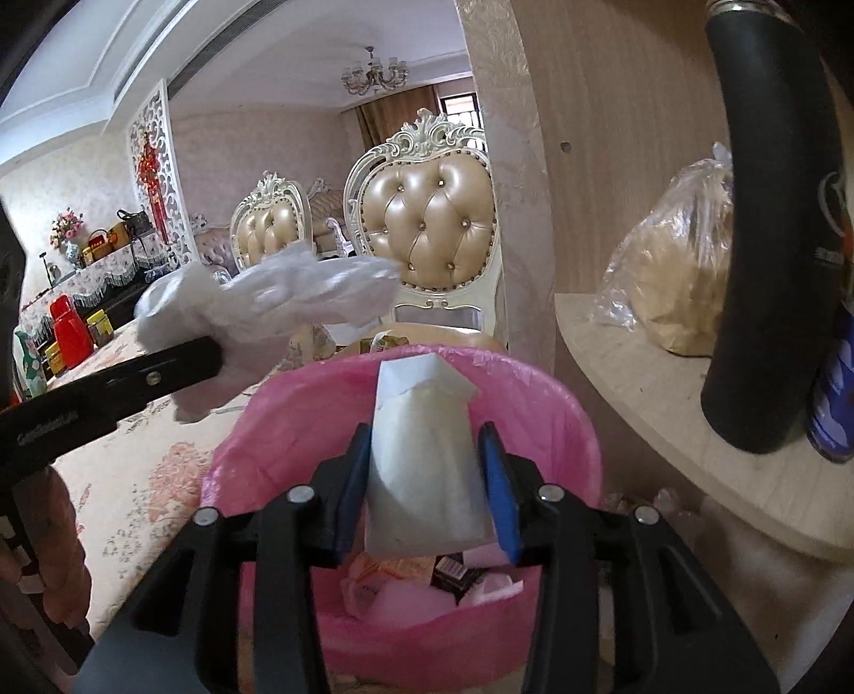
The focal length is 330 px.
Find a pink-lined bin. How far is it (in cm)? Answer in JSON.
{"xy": [534, 406], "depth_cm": 21.5}
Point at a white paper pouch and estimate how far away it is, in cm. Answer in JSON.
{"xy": [425, 459], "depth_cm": 9.6}
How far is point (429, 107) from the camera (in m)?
4.197
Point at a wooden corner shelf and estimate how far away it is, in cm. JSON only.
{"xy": [667, 427], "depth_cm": 13.0}
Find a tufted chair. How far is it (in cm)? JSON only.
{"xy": [427, 219], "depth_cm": 82.7}
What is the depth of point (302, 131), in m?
3.877
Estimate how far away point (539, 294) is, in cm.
31.0
